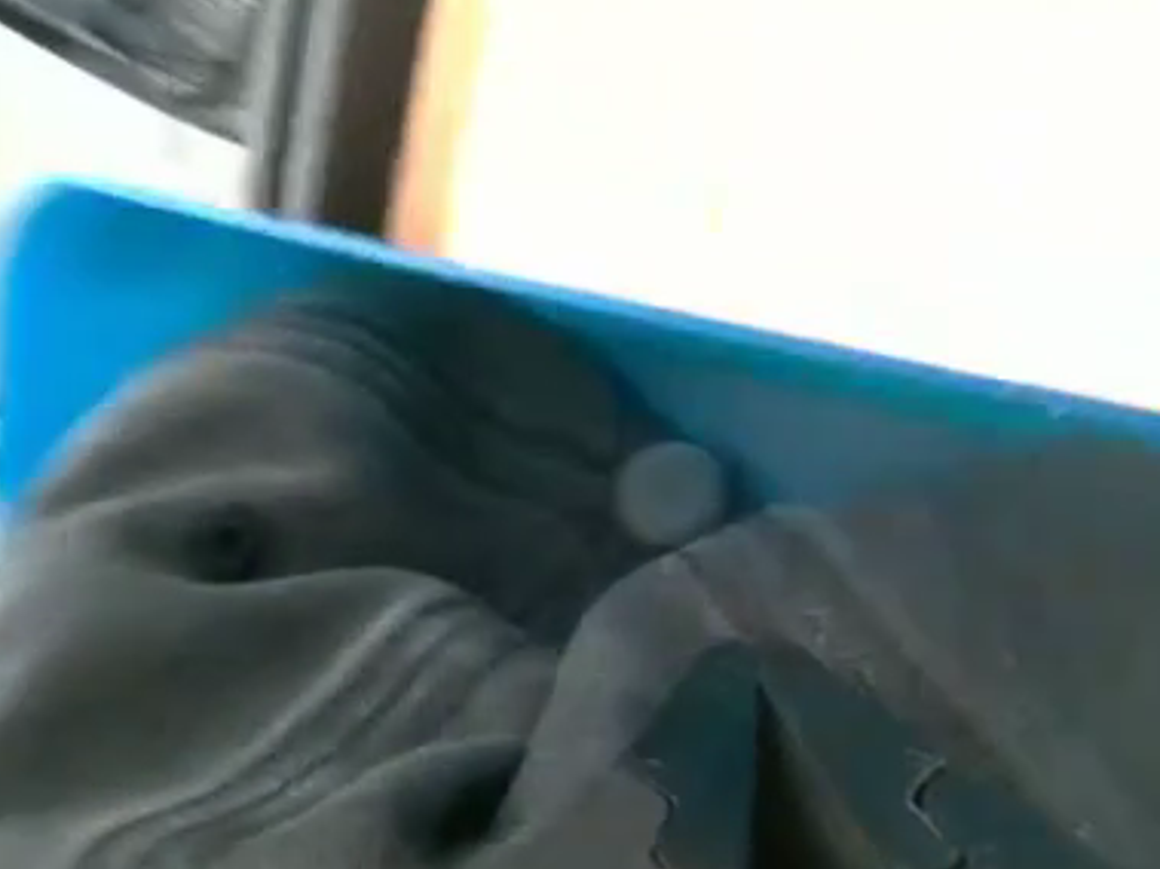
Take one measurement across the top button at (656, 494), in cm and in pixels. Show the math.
Actual size ≈ 1.6 cm
Opposite edges: (616, 494), (726, 494)
Size in the image = 726 − 616 = 110 px
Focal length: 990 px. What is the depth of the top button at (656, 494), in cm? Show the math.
Distance = focal length × actual size / size in the image = 990 × 1.6 / 110 = 14.4 cm
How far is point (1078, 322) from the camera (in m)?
0.13
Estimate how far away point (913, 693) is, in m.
0.12
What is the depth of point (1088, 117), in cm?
12.7
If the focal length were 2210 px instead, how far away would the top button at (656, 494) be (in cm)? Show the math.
Distance = focal length × actual size / size in the image = 2210 × 1.6 / 110 = 32.1 cm
